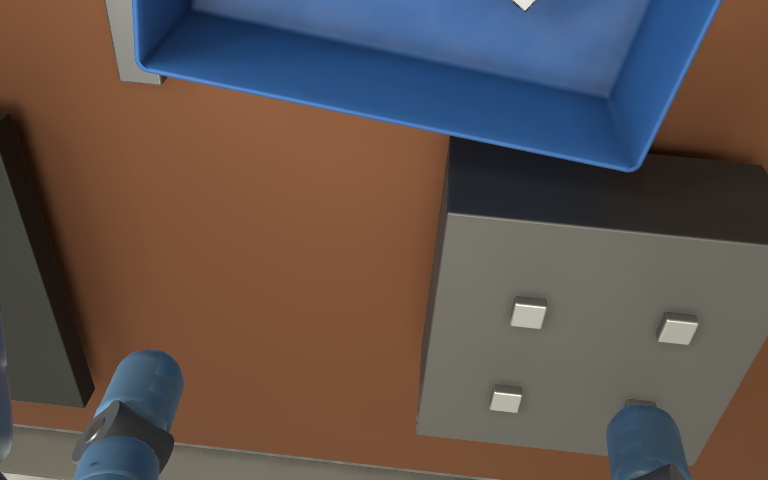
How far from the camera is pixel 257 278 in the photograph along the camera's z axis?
0.70 meters

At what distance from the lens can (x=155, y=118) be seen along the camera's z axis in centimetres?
59.9

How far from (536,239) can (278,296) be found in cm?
32.5

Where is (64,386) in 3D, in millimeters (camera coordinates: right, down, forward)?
(-352, 162, 762)

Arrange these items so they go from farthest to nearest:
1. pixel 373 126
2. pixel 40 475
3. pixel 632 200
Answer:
pixel 40 475 → pixel 373 126 → pixel 632 200

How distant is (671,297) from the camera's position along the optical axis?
501 millimetres

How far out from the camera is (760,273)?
1.575 ft

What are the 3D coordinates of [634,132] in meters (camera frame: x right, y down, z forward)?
(0.172, -0.074, 0.474)

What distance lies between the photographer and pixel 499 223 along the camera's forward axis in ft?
1.56

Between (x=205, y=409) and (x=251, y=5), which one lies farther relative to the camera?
(x=205, y=409)

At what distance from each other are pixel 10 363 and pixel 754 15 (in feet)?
2.54

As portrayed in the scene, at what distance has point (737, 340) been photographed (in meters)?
0.52

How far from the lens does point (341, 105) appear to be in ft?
1.50

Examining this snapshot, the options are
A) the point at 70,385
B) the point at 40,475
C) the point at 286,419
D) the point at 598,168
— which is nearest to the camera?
the point at 598,168

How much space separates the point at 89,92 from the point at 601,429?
1.728 feet

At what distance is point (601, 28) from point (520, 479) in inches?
23.07

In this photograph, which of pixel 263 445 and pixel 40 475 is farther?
pixel 40 475

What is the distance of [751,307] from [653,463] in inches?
14.22

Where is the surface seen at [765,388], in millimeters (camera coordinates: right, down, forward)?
(405, 158, 734)

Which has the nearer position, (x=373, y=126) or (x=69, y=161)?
(x=373, y=126)

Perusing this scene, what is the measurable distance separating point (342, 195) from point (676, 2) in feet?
1.03

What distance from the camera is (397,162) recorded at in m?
0.60

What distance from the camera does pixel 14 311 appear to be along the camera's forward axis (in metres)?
0.69
